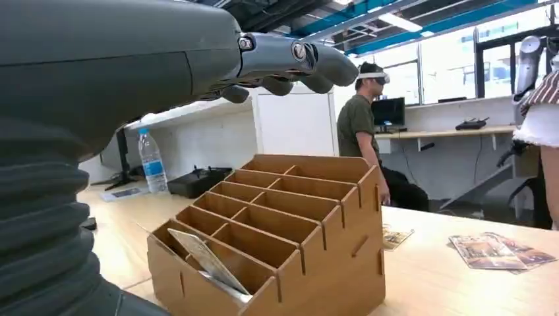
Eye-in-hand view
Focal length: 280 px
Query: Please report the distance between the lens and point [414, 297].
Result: approx. 27.1 centimeters
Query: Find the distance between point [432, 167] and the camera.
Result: approx. 220.2 centimeters
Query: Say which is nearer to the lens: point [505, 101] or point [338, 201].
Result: point [338, 201]
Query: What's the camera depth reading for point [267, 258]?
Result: approx. 22.7 centimeters
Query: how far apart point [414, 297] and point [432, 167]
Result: approx. 219.3 centimeters
